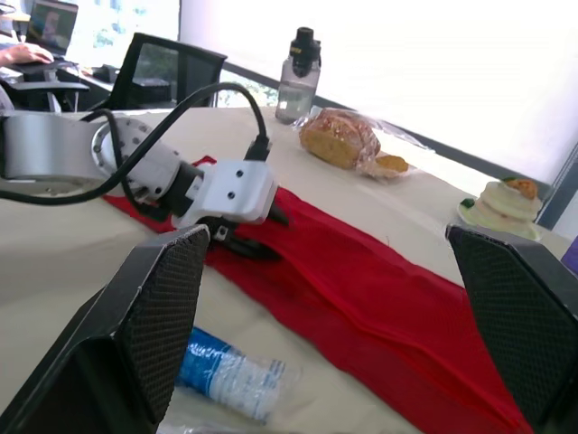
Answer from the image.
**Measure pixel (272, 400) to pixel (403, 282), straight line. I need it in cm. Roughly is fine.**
19 centimeters or so.

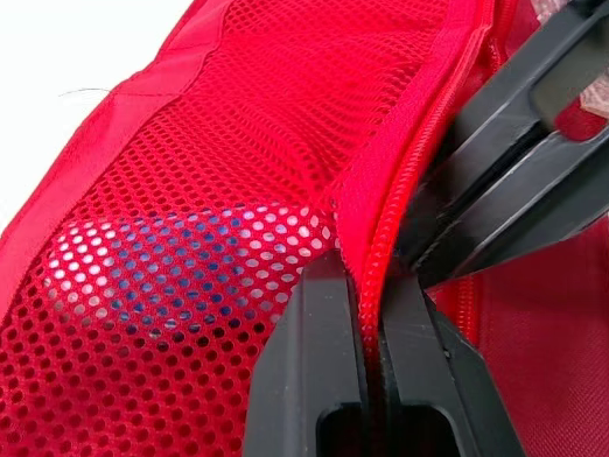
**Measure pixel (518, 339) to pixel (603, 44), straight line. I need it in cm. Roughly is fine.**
7 centimeters or so.

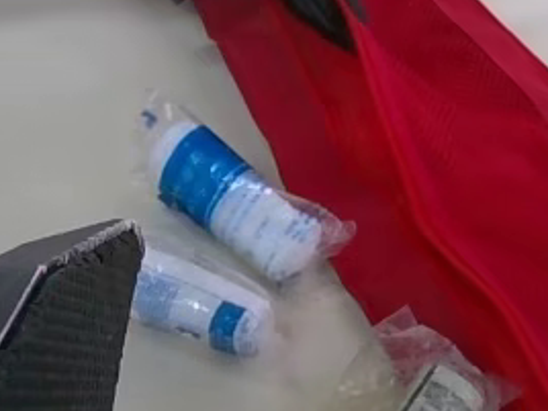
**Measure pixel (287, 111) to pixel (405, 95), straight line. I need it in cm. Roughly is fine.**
6 centimeters or so.

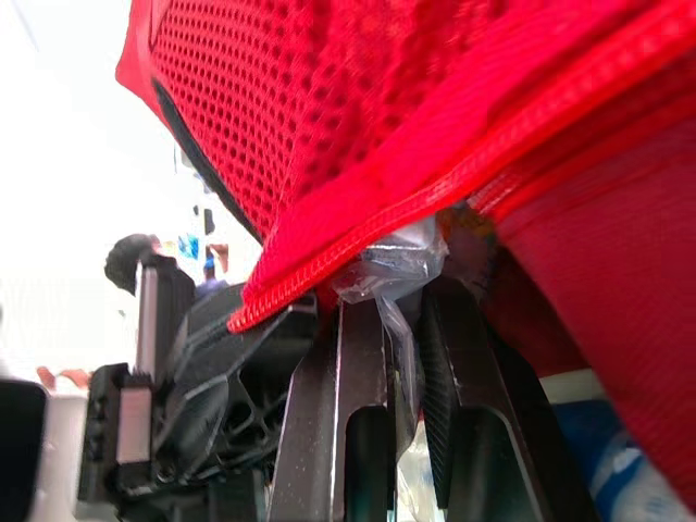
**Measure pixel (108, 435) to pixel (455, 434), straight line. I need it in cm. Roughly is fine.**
8 centimeters or so.

